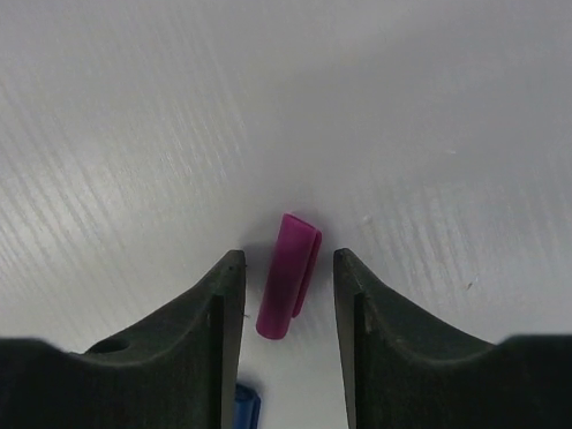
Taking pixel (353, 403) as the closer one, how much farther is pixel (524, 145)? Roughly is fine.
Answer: 0.04m
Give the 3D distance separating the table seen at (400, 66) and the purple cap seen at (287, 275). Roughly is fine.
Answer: 0.07m
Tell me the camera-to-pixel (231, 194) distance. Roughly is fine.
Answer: 0.15m
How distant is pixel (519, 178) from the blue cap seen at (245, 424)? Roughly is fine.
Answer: 0.13m
